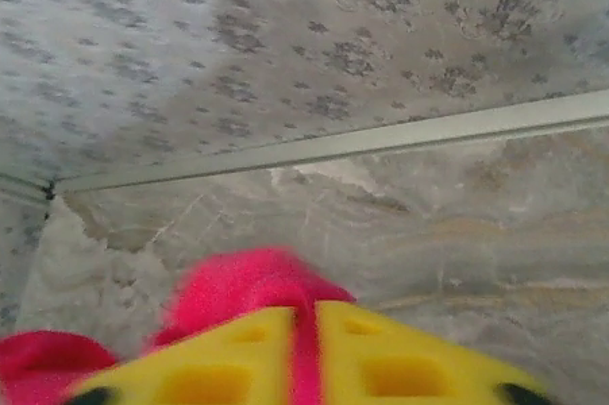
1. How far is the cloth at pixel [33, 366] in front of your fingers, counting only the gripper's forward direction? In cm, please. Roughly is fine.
Approximately 19 cm.
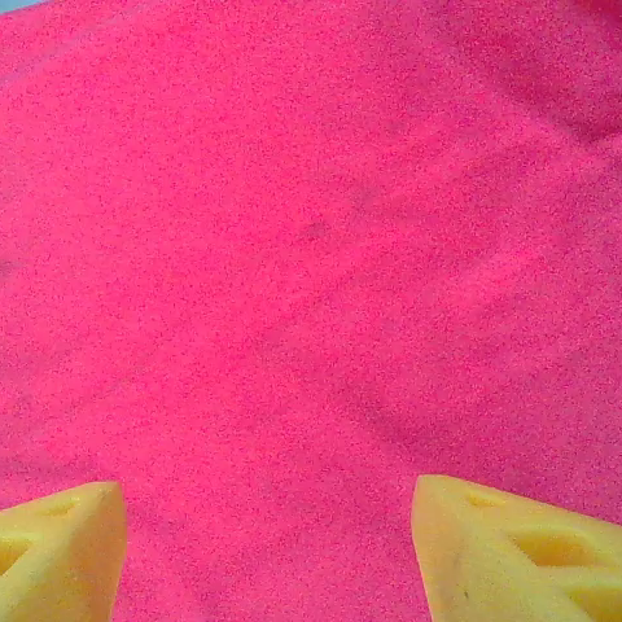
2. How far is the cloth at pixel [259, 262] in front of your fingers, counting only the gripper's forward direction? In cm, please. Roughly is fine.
Approximately 13 cm.
